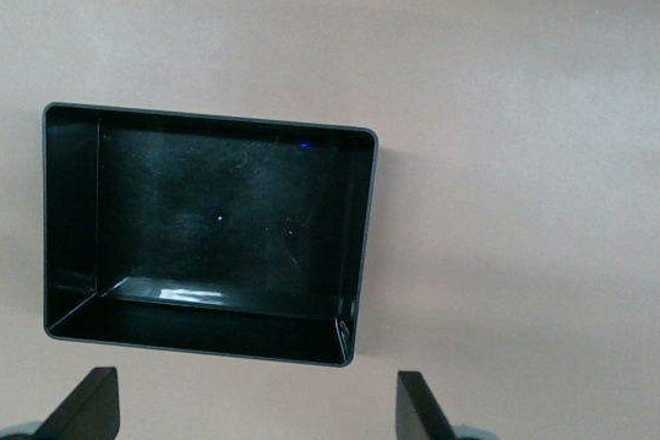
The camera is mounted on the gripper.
Operator: Do I correct left or right to get aligned with the box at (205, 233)? Answer in JSON.
Robot: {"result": "left"}
Operator: the depth at the box, in mm? Answer in JSON.
Robot: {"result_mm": 569}
